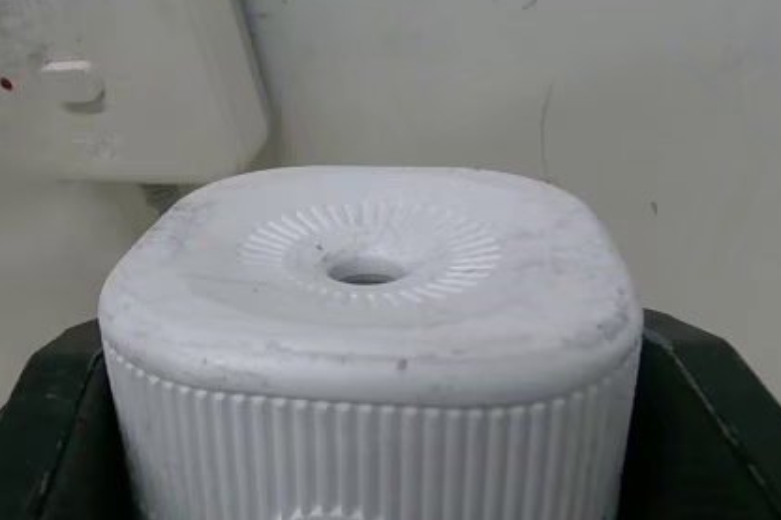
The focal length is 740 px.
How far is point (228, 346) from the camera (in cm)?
6.5
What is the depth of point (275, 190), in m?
0.105
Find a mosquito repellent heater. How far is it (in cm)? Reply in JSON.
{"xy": [370, 382], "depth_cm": 6.1}
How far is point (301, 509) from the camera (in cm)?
6.5
